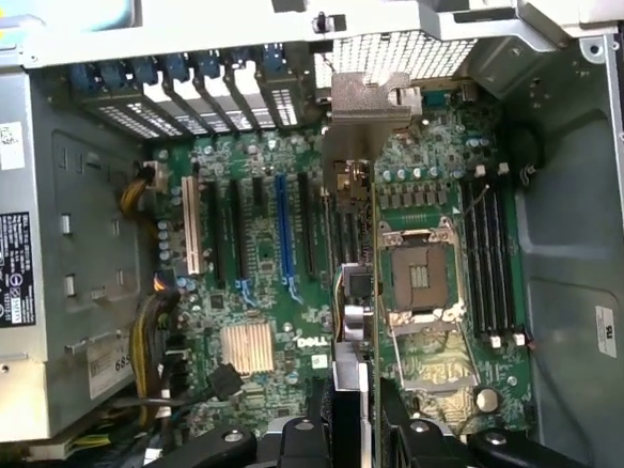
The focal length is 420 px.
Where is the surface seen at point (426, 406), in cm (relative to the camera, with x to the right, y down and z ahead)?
(10.1, 15.2, 36.8)

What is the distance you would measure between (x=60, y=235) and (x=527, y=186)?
0.353 meters

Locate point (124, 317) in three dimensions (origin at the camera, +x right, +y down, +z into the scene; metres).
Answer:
(-0.146, 0.065, 0.329)

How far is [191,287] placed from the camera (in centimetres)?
37.5

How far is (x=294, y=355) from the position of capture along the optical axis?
0.376 metres

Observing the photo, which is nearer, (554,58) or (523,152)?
(554,58)

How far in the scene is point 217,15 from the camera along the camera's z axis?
408 mm

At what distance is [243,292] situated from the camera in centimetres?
36.5

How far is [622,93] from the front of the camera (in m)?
0.223

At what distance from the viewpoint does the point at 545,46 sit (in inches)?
9.46

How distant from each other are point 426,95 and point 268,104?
0.146 m

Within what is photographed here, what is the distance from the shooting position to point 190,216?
0.373 meters

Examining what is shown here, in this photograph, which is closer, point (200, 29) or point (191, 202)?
point (200, 29)

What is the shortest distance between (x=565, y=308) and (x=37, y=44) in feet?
1.260

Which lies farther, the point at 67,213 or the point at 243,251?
the point at 243,251

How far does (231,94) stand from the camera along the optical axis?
0.291 m

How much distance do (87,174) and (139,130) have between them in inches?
2.96

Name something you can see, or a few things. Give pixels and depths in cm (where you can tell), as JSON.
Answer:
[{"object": "empty CPU socket", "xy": [422, 271], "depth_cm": 37.3}, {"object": "gpu", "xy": [355, 305]}, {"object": "case wall", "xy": [605, 331], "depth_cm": 26.0}, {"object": "green motherboard", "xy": [267, 292], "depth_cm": 37.8}, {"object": "small finned heatsink", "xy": [247, 347], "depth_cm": 37.4}, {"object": "power supply", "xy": [42, 239], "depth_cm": 24.0}]
